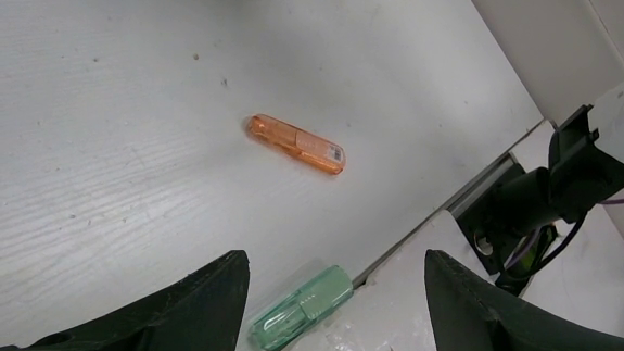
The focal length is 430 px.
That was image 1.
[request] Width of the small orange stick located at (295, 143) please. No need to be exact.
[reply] 1 in
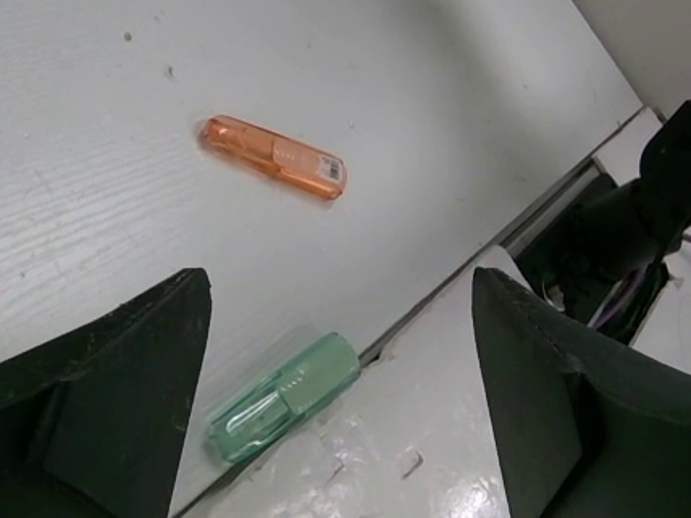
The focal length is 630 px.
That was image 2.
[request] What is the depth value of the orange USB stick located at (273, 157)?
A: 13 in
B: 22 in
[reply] A
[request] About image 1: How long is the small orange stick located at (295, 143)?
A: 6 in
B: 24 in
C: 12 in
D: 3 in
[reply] D
